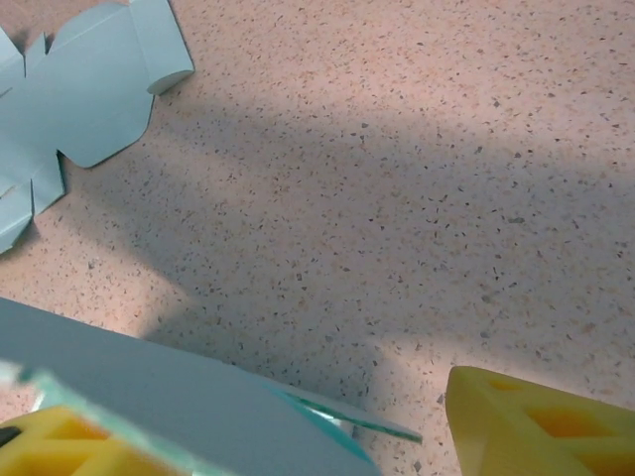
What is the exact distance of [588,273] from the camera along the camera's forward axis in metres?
0.179

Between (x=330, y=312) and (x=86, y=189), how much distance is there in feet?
0.781

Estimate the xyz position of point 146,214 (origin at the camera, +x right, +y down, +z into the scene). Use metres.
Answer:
(-0.127, -0.020, 0.285)

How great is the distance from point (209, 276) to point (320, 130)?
12.0 centimetres

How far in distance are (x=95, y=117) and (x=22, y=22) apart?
251 millimetres

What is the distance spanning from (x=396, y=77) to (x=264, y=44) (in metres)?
0.120

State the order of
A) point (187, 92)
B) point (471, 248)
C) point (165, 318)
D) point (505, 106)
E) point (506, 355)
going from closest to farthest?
point (506, 355) → point (471, 248) → point (505, 106) → point (165, 318) → point (187, 92)

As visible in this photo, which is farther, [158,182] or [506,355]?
[158,182]

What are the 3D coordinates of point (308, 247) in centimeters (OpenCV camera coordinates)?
(-0.6, 0.3, 23.2)

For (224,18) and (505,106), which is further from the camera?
(224,18)

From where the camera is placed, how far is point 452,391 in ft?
0.292

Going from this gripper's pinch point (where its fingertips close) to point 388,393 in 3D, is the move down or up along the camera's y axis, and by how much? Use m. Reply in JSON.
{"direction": "down", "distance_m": 0.040}

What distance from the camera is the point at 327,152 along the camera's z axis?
25.2 cm

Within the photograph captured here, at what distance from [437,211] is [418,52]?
0.118 metres

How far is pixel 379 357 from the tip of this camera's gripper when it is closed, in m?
0.111

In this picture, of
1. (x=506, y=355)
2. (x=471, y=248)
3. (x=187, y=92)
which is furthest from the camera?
(x=187, y=92)

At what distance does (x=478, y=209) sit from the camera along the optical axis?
8.14 inches

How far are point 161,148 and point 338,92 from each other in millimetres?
146

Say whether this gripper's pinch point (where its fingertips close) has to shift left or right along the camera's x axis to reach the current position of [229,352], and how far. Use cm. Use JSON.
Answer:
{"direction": "left", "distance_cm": 5.3}

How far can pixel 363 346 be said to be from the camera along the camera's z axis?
7.93 inches

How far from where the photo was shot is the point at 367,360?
0.650ft

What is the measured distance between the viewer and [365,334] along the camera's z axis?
203mm

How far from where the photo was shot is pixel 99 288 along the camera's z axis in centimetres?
27.5

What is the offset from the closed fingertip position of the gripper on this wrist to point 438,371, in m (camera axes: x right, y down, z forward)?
(0.056, 0.028, 0.093)

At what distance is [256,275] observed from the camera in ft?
0.778

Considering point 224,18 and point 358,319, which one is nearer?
point 358,319

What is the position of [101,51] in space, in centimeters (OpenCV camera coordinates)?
(-21.3, -18.7, 37.7)
